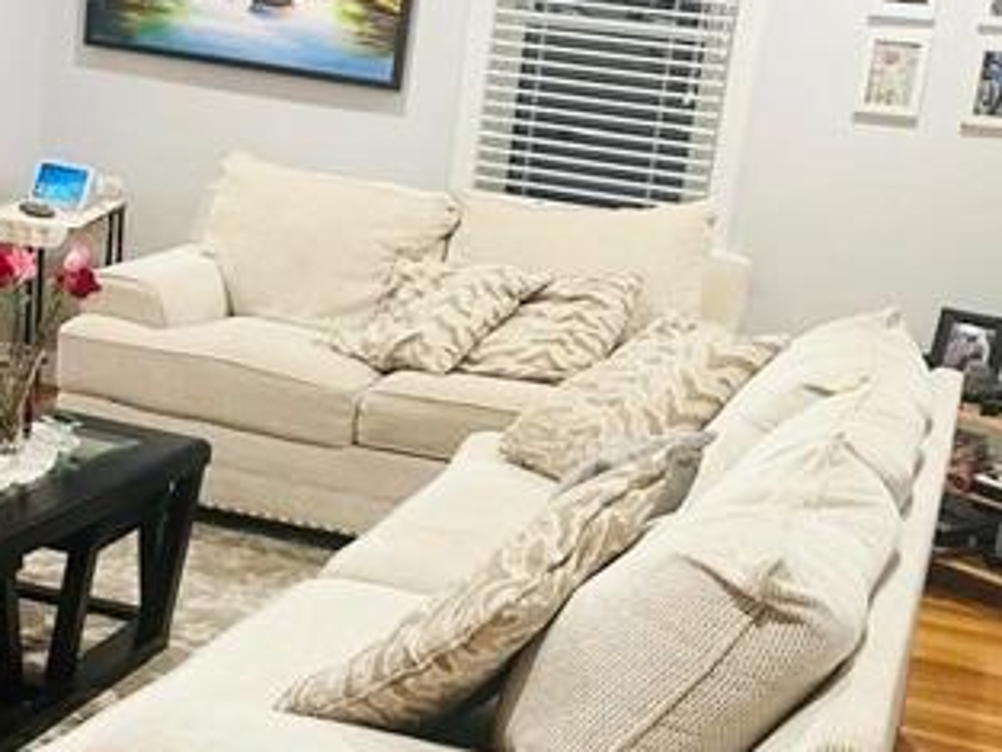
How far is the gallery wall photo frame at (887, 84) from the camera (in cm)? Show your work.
Edge pixels: (899, 33), (883, 124)
Real size ~ 28.0 cm
Size in the image = sqrt((899 - 883)**2 + (124 - 33)**2) = 92 px
Focal length ~ 1570 px
Depth = focal length * real size / size in the image = 1570 * 28.0 / 92 = 477.8 cm
